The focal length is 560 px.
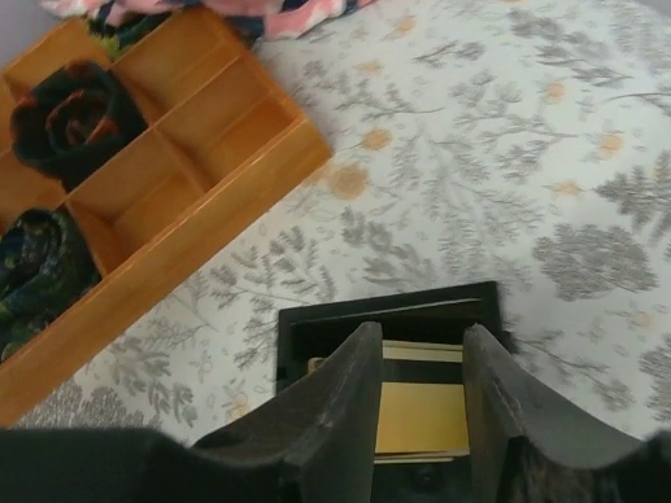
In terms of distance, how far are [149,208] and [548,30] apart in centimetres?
33.5

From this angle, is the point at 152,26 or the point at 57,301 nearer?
the point at 57,301

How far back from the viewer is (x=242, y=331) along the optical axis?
15.89 inches

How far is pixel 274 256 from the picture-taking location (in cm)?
41.6

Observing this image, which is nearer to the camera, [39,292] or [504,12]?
[39,292]

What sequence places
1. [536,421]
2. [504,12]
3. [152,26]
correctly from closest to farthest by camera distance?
[536,421] < [504,12] < [152,26]

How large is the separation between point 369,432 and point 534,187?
28.5cm

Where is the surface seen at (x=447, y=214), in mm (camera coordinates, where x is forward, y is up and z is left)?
(377, 25, -77)

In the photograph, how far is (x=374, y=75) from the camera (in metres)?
0.444

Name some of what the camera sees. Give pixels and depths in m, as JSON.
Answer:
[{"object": "tray", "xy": [297, 332], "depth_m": 0.300}, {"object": "gold card", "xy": [422, 416], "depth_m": 0.285}]

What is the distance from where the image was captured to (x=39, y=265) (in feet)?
1.317

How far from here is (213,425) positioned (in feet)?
1.264

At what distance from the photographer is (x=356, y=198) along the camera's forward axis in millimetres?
409

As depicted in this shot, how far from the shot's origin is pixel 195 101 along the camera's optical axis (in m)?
0.443

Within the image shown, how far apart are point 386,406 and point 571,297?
135 mm

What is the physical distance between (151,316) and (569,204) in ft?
1.013

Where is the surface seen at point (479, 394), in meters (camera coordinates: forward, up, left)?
(0.104, -0.028, -0.028)

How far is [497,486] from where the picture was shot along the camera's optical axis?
7.8 cm
